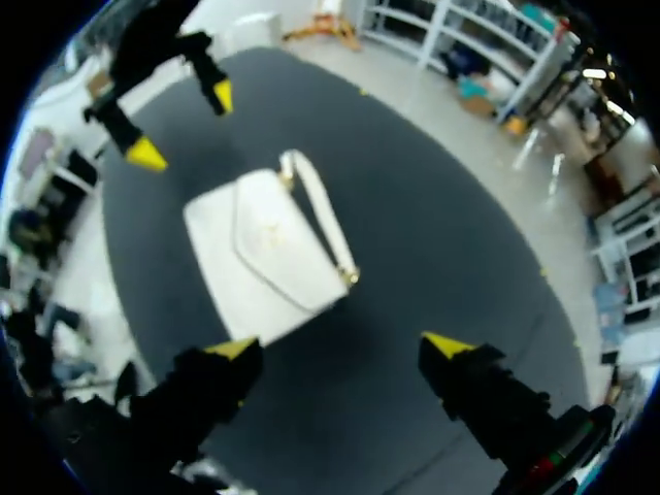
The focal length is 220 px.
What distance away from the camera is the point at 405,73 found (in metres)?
1.721

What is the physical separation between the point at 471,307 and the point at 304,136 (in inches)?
15.78

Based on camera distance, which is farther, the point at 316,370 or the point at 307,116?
the point at 307,116

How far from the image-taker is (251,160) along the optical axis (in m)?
0.328

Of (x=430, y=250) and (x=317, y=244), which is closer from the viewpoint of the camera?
(x=317, y=244)

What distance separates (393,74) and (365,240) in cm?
239.8

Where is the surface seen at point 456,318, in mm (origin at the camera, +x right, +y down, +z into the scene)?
(170, 90, 281)

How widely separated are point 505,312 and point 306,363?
0.329 m

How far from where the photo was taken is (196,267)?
27.1 cm

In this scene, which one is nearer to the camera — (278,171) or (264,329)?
(264,329)

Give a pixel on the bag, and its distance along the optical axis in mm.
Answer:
(263, 259), 224 mm

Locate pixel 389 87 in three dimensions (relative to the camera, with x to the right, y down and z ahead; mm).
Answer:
(463, -1591, 1577)

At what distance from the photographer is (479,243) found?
12.55 inches

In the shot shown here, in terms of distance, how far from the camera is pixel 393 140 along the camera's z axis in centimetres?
36.5

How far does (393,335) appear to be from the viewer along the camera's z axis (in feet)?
0.882

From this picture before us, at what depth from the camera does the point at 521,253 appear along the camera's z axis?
32.4cm

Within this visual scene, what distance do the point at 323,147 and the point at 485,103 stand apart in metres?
2.198

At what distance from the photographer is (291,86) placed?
0.401 metres
